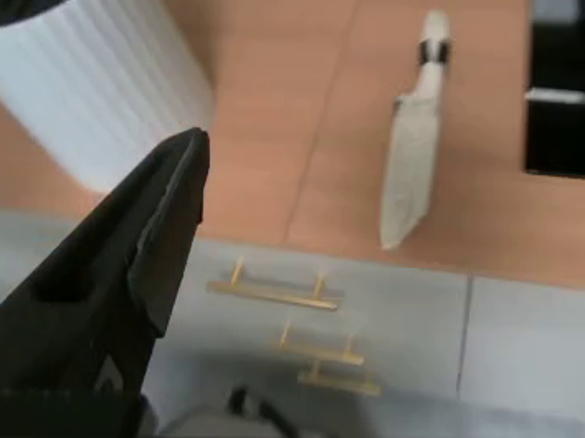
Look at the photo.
Query: Is the knife at (410,141) more than 2 cm wide, edge to edge?
Result: yes
Query: At what distance from the camera does the knife at (410,141) appear?
Result: 44.6 cm
